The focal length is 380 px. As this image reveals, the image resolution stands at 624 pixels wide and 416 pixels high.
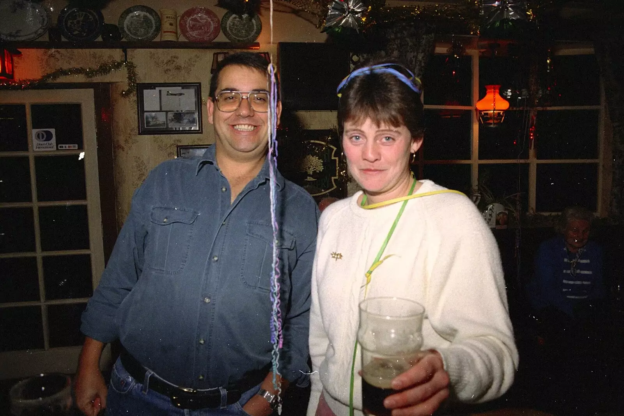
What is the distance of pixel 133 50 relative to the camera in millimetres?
3924

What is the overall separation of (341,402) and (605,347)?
137 inches

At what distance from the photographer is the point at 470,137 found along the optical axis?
17.0ft

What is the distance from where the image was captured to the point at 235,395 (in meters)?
1.50

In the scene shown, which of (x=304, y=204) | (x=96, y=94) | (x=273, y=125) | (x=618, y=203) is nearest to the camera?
(x=273, y=125)

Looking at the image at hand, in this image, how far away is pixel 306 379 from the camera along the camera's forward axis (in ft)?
5.59

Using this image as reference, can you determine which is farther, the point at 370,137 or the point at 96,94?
the point at 96,94

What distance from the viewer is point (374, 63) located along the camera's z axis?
50.4 inches

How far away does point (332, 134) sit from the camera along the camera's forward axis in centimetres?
423

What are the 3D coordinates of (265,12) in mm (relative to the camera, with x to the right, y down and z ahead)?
(-506, -2107, 4070)

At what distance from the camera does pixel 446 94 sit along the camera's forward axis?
509cm

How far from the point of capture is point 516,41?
14.3 feet

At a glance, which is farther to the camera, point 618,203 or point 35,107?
point 618,203

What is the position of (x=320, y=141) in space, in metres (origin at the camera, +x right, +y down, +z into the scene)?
(0.09, -0.75, 4.23)

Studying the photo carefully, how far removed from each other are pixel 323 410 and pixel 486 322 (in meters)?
0.68

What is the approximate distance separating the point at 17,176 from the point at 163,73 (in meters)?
1.90

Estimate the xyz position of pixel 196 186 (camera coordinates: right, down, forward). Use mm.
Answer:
(-514, -96, 1679)

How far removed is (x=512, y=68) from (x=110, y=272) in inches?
207

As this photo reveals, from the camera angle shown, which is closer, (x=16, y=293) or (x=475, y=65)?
(x=16, y=293)

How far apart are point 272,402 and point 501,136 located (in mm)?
4945

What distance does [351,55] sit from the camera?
4207 millimetres

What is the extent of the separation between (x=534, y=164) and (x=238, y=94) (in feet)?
16.5

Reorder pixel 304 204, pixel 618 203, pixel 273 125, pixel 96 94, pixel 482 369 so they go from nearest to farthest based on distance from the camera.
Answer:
pixel 482 369 < pixel 273 125 < pixel 304 204 < pixel 96 94 < pixel 618 203
